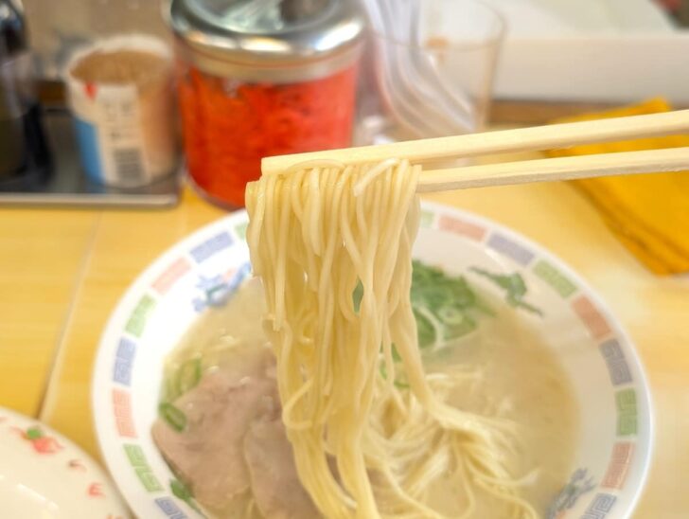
Measure longest side of the condiment container @ (125, 109). Use centimetres. Round it.
Answer:
approximately 7 cm
How long is the tonkotsu soup, measured along its longest visible side? Use centimetres. Round it.
Answer:
approximately 17 cm
Report the depth value at the tonkotsu soup. Use centimetres. Round it.
Answer:
approximately 48 cm
